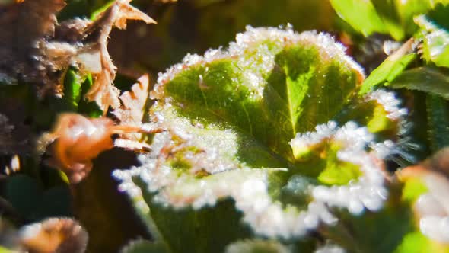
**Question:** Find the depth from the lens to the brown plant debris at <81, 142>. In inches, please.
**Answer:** I'd say 3.5 inches.

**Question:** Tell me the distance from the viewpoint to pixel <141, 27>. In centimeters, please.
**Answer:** Approximately 10.7 centimeters.

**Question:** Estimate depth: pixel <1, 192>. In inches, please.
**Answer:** Its depth is about 3.7 inches.

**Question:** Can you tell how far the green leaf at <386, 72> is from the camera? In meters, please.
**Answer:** Estimated at 0.097 meters.

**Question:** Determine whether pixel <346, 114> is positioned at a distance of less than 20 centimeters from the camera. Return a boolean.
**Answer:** true

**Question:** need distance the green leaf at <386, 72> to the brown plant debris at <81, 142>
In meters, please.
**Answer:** Just about 0.037 meters.

